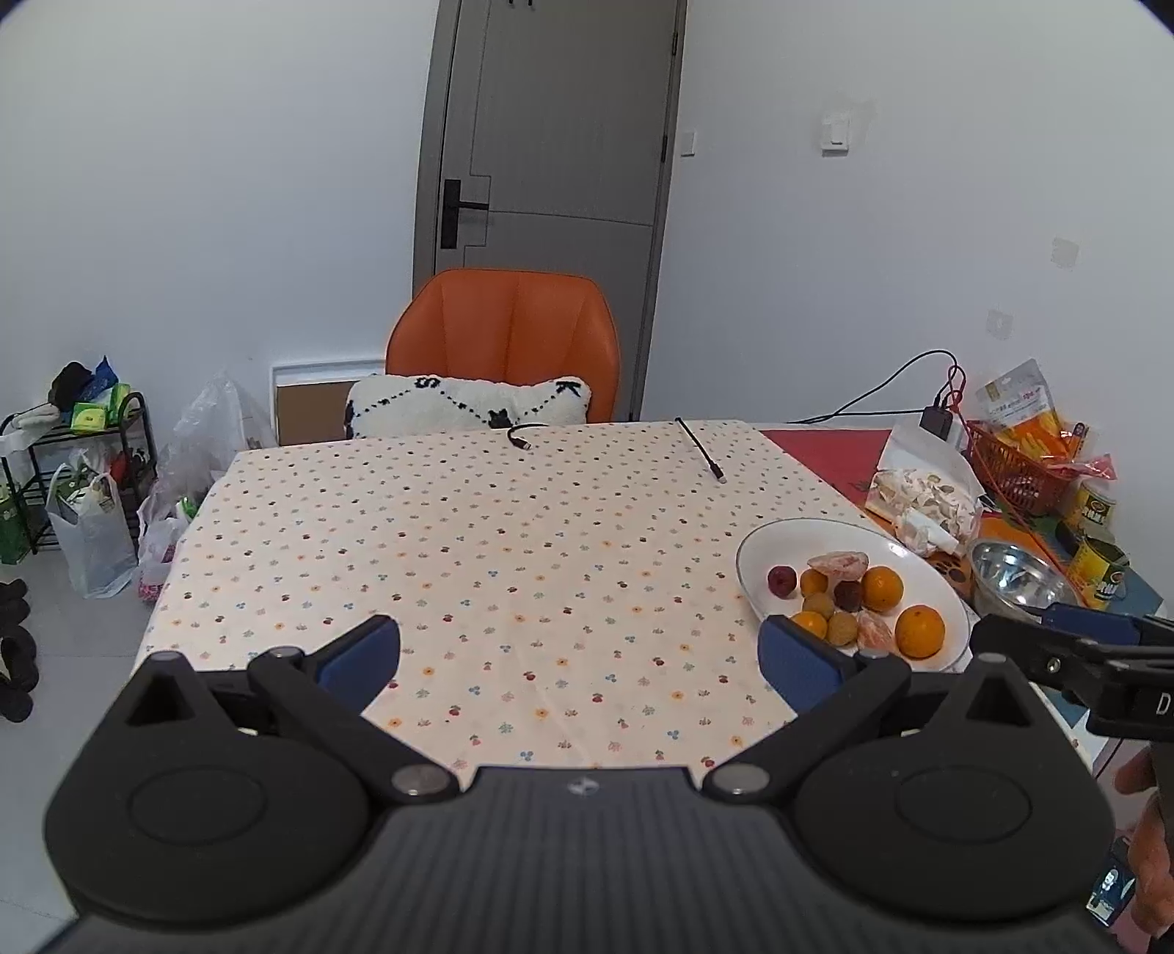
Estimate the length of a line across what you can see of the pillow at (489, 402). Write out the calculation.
Physical size ≈ 47.8 cm
Endpoints: (346, 407), (590, 399)
Size in pixels = √((590 − 346)² + (407 − 399)²) = 244 px
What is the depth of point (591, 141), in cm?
162.5
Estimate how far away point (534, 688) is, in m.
0.33
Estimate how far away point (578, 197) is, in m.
1.72
